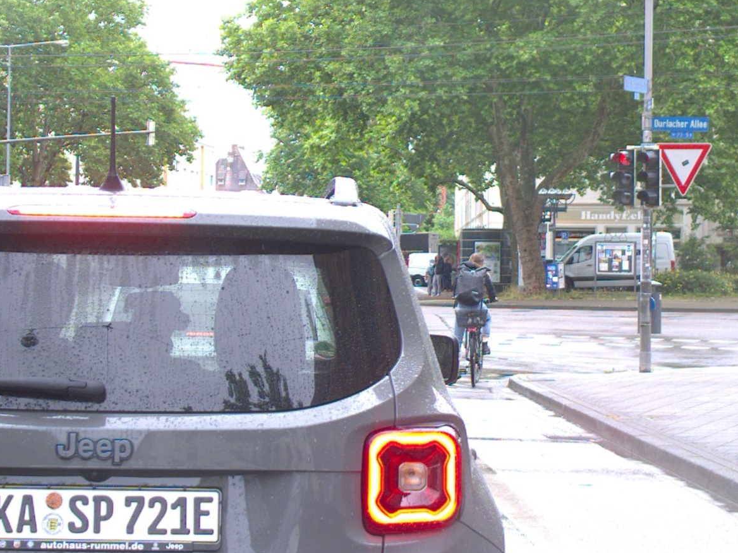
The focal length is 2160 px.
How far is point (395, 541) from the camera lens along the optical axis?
4.52 m

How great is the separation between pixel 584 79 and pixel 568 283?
7.99m

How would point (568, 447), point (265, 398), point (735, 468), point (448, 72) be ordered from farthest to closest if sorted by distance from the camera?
point (448, 72) > point (568, 447) > point (735, 468) > point (265, 398)

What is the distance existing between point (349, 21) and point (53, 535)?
229ft

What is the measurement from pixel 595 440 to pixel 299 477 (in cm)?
1494

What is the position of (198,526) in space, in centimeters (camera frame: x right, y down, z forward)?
(-35, 50, 439)

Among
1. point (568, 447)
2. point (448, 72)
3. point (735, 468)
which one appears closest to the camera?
point (735, 468)

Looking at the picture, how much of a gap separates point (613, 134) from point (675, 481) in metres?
63.0

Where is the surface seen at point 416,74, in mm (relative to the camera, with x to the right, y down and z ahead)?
(1565, -6540, 70662)

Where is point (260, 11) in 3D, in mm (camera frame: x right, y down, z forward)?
(-3890, -9411, 77266)

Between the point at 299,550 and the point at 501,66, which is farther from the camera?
the point at 501,66

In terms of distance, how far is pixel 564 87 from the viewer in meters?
74.4

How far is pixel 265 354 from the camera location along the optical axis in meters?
4.45

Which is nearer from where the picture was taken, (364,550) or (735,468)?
(364,550)

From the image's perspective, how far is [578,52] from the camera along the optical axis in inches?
2779

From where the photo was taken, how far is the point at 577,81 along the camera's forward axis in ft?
249

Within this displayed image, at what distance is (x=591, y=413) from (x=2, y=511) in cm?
1722

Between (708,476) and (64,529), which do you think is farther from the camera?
(708,476)

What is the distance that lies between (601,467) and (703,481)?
1016mm

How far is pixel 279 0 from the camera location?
77115 mm

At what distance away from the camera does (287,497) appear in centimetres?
437

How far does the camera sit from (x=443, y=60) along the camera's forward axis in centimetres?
7075

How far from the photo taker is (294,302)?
4.50 metres
